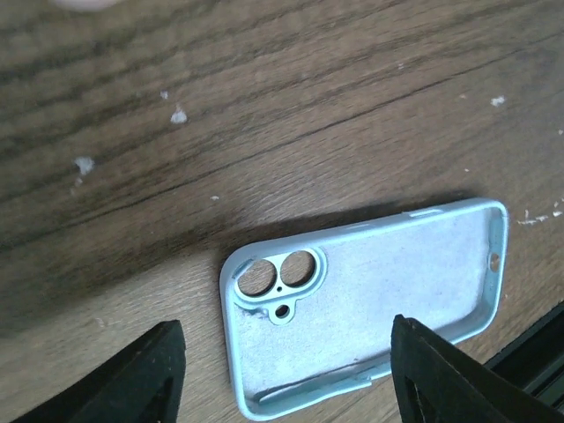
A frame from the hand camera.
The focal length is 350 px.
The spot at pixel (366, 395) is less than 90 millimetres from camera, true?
Nope
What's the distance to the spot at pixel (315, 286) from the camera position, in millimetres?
~147 millimetres
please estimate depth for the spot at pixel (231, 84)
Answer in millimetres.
~120 millimetres
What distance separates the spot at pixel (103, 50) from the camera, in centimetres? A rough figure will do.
~10 centimetres
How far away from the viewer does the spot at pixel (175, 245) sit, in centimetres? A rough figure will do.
~12 centimetres
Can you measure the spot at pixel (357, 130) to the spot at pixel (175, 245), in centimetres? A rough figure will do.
~9 centimetres
